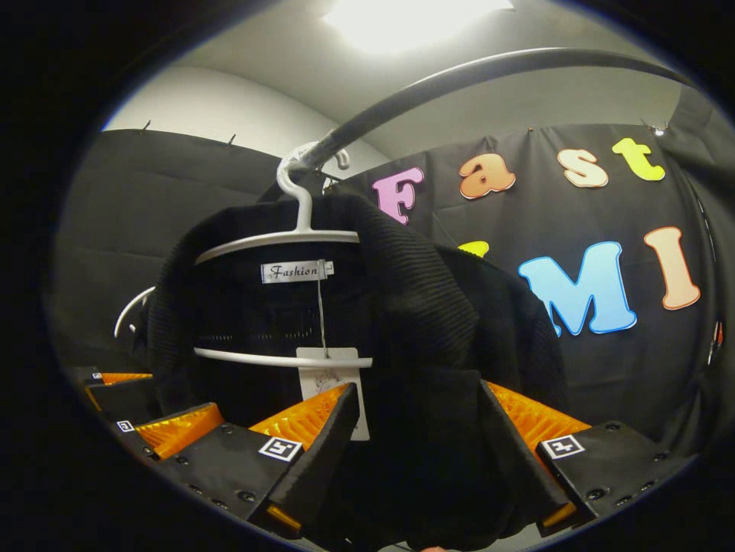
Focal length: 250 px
**What depth would a depth sensor at the camera report for the point at [373, 138]? Answer in a sentence.**
Relative to the camera, the point at [373, 138] sits at a depth of 237.4 centimeters.

**camera to the point at [324, 339] distance pls
Answer in a sentence.**
The camera sees the point at [324, 339] at a depth of 16.4 centimeters.

**the depth at the point at [604, 175]? Answer in a sentence.**
The point at [604, 175] appears at a camera distance of 49.3 centimeters.

**Please determine how far apart the point at [376, 144] and the point at [373, 138] are. Answer in a sentence.**
The 3D distance between the point at [376, 144] and the point at [373, 138] comes to 11.9 centimeters.

**distance from camera to the point at [281, 116]? Answer in a sentence.**
The distance from the camera to the point at [281, 116] comes out to 176.7 centimeters.

**Depth estimate for the point at [513, 173], please. Answer in a sentence.**
The image puts the point at [513, 173] at a depth of 75.1 centimeters.

